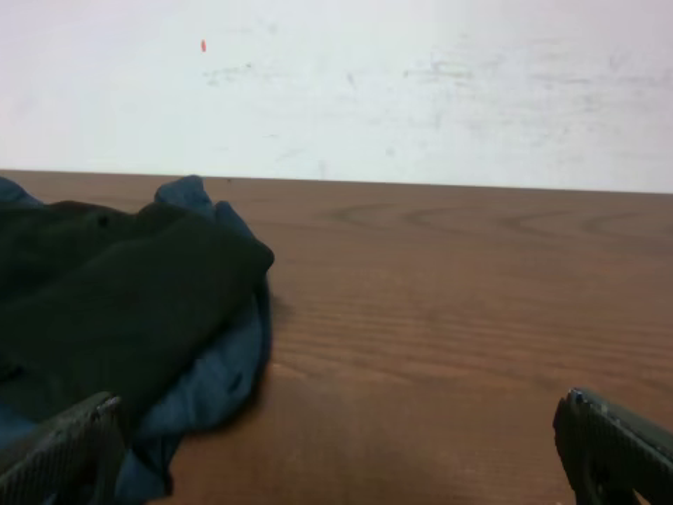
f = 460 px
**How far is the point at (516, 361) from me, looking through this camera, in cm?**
34

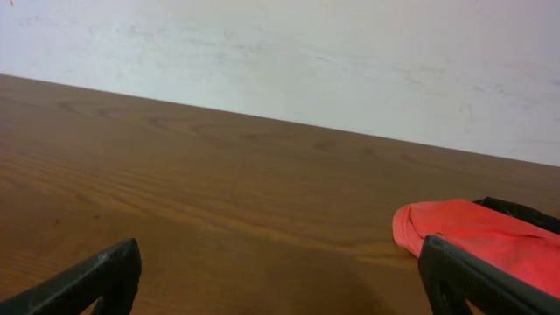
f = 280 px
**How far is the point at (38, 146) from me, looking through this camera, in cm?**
43

